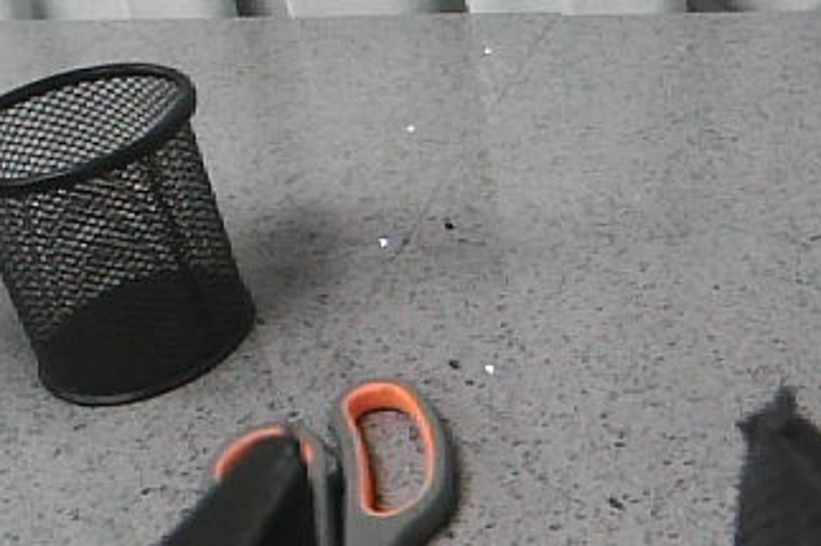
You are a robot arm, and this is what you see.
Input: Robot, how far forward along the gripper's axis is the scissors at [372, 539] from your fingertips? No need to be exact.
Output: 0.20 metres ahead.
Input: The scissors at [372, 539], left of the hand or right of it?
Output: That's left.
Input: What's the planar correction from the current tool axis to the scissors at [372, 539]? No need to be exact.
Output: You'd move 0.04 metres to the left and 0.15 metres down.
